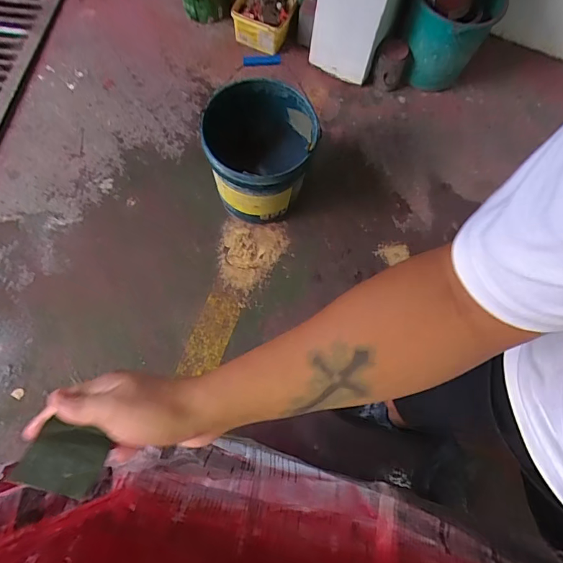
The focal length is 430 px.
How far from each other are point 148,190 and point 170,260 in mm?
282

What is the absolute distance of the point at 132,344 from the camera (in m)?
1.26

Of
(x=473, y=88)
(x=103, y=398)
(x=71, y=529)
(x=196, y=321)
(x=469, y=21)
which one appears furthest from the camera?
(x=473, y=88)

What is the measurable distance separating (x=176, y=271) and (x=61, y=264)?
1.197 feet

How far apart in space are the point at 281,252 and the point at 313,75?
822 mm

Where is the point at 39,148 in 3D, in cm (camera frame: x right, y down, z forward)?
(-88.4, -48.5, 155.2)

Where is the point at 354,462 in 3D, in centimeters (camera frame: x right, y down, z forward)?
(20.4, 50.6, 118.7)

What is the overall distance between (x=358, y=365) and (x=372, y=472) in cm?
99.3

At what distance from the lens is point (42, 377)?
1.22 metres

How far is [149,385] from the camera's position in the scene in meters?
0.34

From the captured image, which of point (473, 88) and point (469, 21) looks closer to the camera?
point (469, 21)

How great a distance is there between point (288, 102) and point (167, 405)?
45.12 inches

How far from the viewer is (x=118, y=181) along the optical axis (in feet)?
4.89

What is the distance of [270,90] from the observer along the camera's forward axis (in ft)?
4.16

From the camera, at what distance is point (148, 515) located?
0.46 m

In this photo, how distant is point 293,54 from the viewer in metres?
1.78

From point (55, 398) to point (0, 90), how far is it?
1804 mm

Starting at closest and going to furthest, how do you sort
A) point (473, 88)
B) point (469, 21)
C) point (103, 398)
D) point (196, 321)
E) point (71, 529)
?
point (103, 398)
point (71, 529)
point (196, 321)
point (469, 21)
point (473, 88)

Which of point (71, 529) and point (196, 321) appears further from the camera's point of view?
point (196, 321)

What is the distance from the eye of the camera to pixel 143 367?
123.1 cm

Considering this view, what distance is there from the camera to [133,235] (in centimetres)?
143.0

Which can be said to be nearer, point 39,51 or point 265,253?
point 265,253

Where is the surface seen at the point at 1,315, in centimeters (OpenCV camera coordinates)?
(-84.5, 10.3, 128.0)
